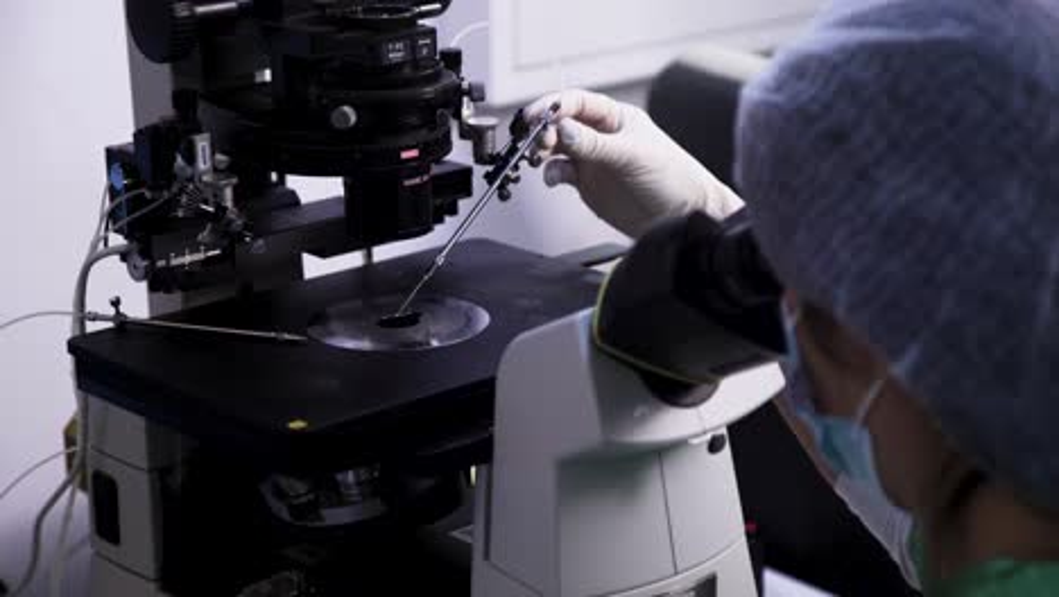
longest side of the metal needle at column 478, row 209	0.18 m
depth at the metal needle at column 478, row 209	1.48 m
